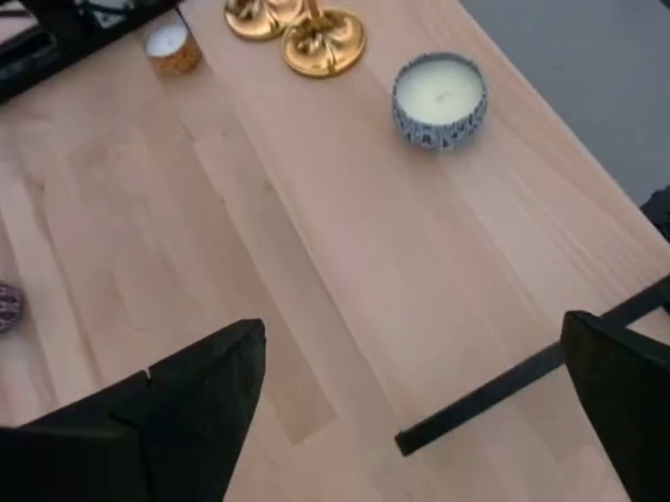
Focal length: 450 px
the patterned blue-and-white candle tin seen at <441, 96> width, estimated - 6cm.
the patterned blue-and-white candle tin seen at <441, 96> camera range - 29cm.
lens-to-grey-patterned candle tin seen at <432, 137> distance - 28cm.
